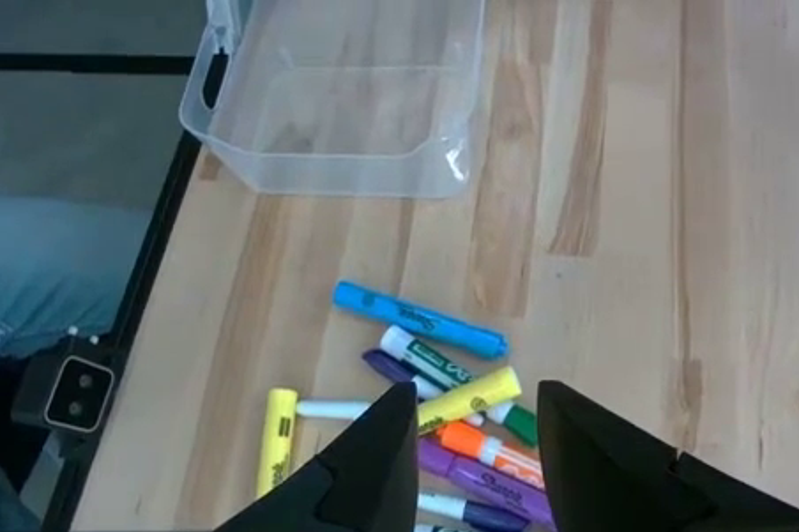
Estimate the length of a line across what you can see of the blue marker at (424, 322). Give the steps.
Real size: about 12.0 cm
Edges: (334, 290), (506, 351)
Size in pixels = sqrt((506 - 334)^2 + (351 - 290)^2) = 182 px
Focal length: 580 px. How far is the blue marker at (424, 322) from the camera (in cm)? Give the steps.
Depth = focal length * real size / size in pixels = 580 * 12.0 / 182 = 38.2 cm
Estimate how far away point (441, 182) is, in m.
0.406
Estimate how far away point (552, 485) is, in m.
0.096
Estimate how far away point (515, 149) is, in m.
0.428
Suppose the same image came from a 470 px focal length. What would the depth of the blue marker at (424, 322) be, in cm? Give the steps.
Depth = focal length * real size / size in pixels = 470 * 12.0 / 182 = 31.0 cm
